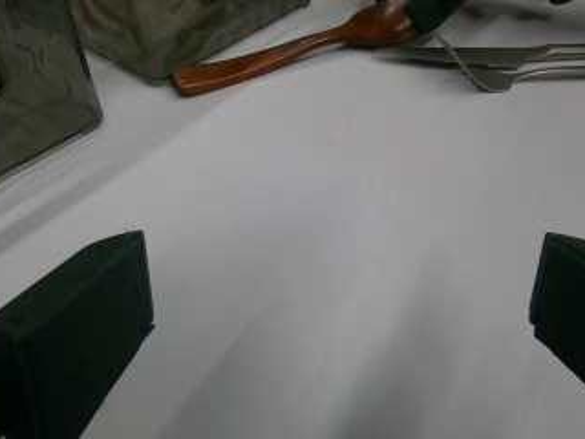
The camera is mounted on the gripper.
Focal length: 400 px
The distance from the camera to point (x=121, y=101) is 7.9 inches.
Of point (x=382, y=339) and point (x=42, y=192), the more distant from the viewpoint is point (x=42, y=192).
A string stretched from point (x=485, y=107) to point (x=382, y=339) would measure 6.3 inches.
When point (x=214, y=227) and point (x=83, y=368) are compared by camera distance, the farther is point (x=214, y=227).
